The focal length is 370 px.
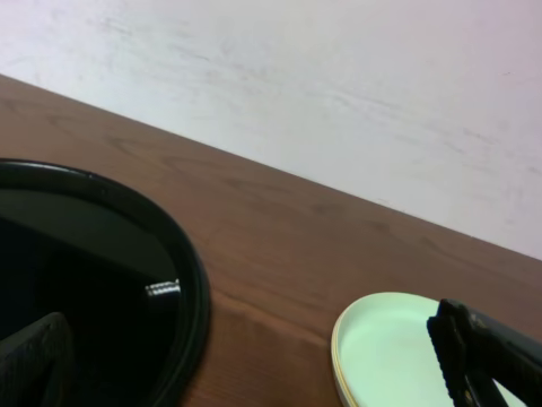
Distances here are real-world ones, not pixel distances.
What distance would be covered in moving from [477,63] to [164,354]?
0.533 meters

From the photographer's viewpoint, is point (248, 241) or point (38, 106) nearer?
point (248, 241)

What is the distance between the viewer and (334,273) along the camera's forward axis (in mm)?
426

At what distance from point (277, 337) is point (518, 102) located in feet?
1.556

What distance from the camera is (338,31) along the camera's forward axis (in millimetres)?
518

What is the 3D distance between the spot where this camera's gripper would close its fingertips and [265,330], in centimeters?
23.9

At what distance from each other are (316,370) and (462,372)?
237mm

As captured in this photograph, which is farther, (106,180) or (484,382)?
(106,180)

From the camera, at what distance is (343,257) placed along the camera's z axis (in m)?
0.460

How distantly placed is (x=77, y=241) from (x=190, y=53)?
352mm

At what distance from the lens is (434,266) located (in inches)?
20.10

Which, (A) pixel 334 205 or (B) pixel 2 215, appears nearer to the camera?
(B) pixel 2 215

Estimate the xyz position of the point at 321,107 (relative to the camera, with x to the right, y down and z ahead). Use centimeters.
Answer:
(7.7, -14.8, 57.6)

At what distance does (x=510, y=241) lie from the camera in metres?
0.623

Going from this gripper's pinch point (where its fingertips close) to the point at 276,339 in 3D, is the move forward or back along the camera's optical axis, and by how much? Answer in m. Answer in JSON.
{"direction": "forward", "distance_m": 0.221}

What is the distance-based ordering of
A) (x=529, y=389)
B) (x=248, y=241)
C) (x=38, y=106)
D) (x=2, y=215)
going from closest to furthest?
1. (x=529, y=389)
2. (x=2, y=215)
3. (x=248, y=241)
4. (x=38, y=106)

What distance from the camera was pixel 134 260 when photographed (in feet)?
1.112

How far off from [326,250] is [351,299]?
0.268ft

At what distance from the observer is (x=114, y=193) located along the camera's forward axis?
399 millimetres

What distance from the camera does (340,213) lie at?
563 millimetres

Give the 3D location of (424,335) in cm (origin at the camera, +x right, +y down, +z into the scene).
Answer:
(14.8, 12.8, 36.8)

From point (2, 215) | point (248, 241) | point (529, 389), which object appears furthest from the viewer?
point (248, 241)

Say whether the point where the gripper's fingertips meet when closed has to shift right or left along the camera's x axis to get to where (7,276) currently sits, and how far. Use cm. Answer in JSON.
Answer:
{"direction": "left", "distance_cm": 20.5}

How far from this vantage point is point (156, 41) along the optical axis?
55.4cm

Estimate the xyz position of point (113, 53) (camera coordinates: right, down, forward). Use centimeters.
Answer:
(-25.7, -24.4, 57.4)

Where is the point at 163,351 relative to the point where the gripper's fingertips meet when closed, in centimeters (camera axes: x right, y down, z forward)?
(-7.3, 7.6, 17.4)

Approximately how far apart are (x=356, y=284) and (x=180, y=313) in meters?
0.210
